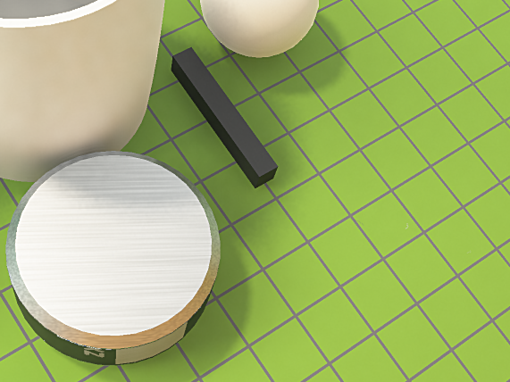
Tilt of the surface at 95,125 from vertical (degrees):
2
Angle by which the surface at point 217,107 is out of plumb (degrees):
89
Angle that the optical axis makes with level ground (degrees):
64
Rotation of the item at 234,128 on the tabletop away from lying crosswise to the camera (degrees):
56
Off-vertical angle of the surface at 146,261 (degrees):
90
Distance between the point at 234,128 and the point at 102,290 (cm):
10.6
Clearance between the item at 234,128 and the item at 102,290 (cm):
3.3
